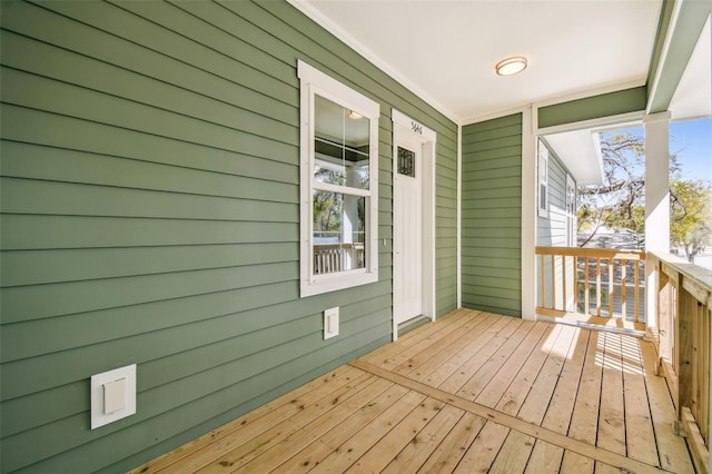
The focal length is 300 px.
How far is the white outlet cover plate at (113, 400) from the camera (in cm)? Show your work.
Edges: (135, 363), (91, 429)
Actual size ~ 34.7 cm
Apparent size = sqrt((135 - 91)**2 + (429 - 363)**2) = 79 px
Depth = focal length * actual size / apparent size = 300 * 34.7 / 79 = 131.8 cm
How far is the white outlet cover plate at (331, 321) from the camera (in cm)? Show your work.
Edges: (331, 308), (331, 338)
Actual size ~ 23.6 cm
Apparent size = 338 - 308 = 30 px
Depth = focal length * actual size / apparent size = 300 * 23.6 / 30 = 236.0 cm
